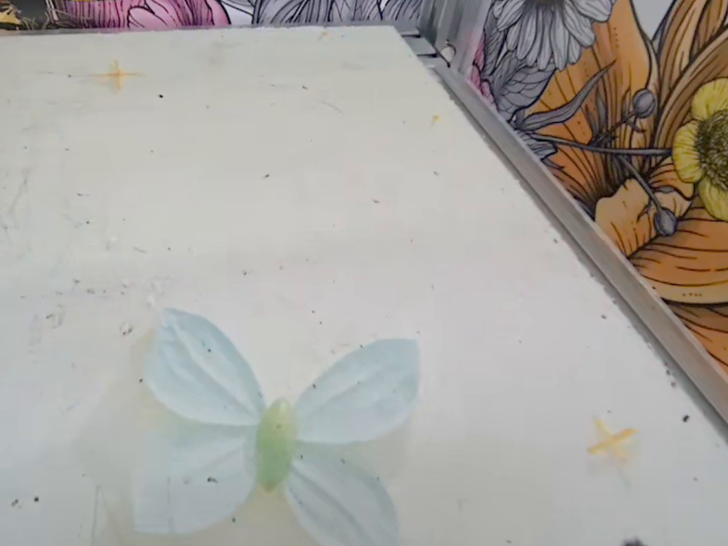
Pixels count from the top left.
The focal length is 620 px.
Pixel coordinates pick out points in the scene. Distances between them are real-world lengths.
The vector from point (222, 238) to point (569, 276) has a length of 16.0 cm.
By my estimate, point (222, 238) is 27.3 cm from the camera.
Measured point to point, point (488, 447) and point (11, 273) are 19.4 cm apart.
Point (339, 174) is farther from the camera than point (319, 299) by 5.9 cm.
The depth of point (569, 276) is 30.0 cm.
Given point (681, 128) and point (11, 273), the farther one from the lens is point (681, 128).
